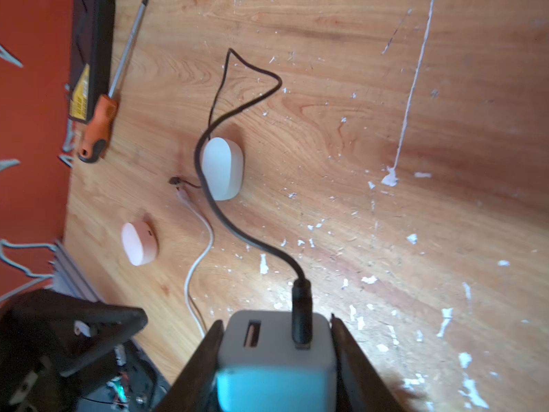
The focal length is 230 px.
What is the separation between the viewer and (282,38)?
21.4 cm

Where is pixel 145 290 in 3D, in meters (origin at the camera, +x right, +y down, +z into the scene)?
(-0.195, 0.119, 0.355)

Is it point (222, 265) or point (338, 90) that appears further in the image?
point (222, 265)

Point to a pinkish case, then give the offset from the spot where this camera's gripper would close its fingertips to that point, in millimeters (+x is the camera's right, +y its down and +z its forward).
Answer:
[139,242], offset (-183, -3, 217)

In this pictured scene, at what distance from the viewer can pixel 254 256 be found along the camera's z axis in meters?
0.244

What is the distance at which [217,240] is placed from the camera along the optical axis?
10.67 inches

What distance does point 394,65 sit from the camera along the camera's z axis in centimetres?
16.7

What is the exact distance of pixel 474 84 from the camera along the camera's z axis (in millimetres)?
144

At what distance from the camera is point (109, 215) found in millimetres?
402

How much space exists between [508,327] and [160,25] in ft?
1.482

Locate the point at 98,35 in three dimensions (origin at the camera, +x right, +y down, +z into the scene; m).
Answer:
(-0.271, -0.244, 0.354)

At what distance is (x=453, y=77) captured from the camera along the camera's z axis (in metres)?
0.150

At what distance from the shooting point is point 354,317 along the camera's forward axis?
192 millimetres

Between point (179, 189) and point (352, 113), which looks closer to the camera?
point (352, 113)

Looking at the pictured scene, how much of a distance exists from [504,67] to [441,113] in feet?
0.123

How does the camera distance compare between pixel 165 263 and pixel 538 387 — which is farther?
pixel 165 263

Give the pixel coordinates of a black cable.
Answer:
(242, 236)

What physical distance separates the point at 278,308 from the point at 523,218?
0.195 meters

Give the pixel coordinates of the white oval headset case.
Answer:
(221, 167)

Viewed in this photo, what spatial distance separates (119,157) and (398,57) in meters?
0.403
